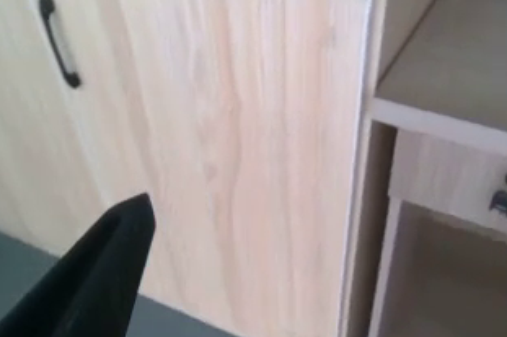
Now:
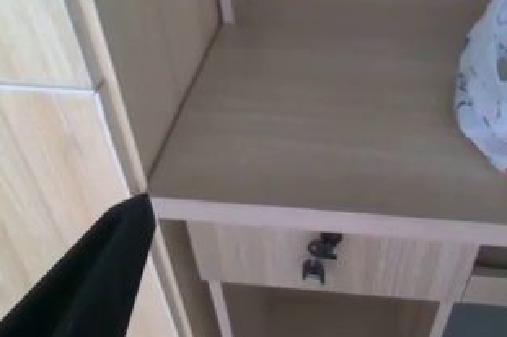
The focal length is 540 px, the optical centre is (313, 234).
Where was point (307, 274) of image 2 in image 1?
[495, 205]
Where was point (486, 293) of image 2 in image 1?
out of view
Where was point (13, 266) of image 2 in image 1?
[232, 147]
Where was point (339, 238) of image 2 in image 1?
out of view
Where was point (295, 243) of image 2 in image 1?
[493, 171]
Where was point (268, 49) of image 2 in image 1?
[494, 4]
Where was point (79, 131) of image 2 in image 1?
[341, 24]
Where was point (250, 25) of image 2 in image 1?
out of view
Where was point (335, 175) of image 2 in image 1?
out of view
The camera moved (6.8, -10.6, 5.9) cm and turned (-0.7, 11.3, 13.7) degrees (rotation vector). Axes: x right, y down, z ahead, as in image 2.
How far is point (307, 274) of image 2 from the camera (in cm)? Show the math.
Same point in image 1: (495, 205)
Lens distortion: small
Corrected for the turn = (495, 205) rotated by (0.7, -11.3, -13.7) degrees = (371, 172)
Parallax in y = 172 - 274 = -102 px
Pixels from centre = 172 - 234 = -62 px
Depth = (focal length * move down - pixels from centre * move ahead) / parallax = (540 * (-10.6) - (-62) * 5.9) / (-102) = (-5724 - (-365.8)) / (-102) = -5358.2 / (-102) = 52.5 cm
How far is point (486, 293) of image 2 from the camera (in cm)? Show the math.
Same point in image 1: out of view, so can't triangulate
Depth ≈ 55.0 cm
